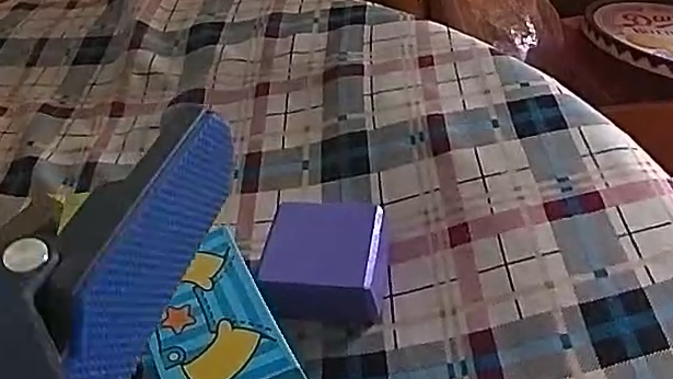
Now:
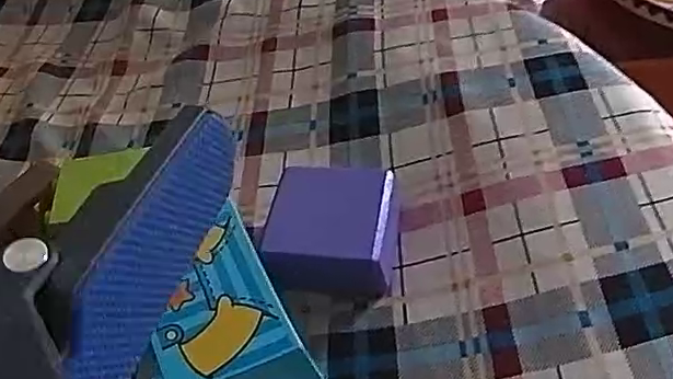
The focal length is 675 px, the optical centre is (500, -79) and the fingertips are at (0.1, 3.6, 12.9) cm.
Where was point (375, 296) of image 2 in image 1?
[367, 323]
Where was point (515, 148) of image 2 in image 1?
[499, 184]
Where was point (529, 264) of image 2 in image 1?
[512, 292]
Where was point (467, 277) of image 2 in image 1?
[454, 305]
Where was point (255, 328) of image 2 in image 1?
[254, 349]
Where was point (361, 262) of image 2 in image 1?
[353, 290]
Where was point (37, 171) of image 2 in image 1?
[39, 207]
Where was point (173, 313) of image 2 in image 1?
[175, 336]
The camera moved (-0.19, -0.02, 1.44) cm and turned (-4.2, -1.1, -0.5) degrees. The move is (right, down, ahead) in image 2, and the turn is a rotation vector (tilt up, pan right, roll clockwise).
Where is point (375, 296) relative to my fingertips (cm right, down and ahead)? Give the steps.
In image 1: (367, 323)
Lens distortion: too large to triangulate
Depth: about 18.0 cm
Right of the camera: about -3.8 cm
Down from the camera: about 11.4 cm
Offset = (right, down, depth) - fingertips = (-3.8, 11.4, 18.0) - (0.1, 3.6, 12.9) = (-3.9, 7.8, 5.1) cm
If I closed now, would that point be between the fingertips? no
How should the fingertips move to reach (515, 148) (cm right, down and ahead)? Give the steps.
In image 1: (499, 184)
Lens distortion: too large to triangulate
Depth: about 22.8 cm
Right of the camera: about 0.6 cm
Down from the camera: about 8.0 cm
Offset = (right, down, depth) - fingertips = (0.6, 8.0, 22.8) - (0.1, 3.6, 12.9) = (0.5, 4.4, 9.9) cm
If I closed now, would that point be between the fingertips? no
